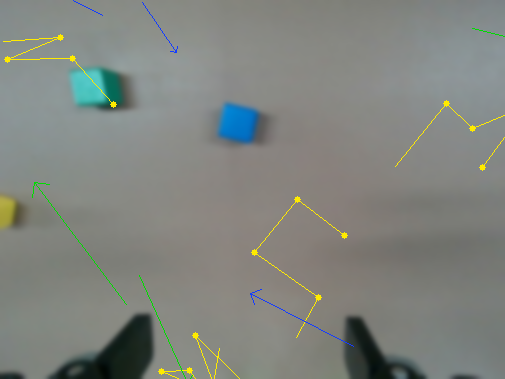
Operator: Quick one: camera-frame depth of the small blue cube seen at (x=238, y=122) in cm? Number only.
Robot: 48.6
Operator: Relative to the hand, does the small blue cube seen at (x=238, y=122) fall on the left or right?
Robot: left
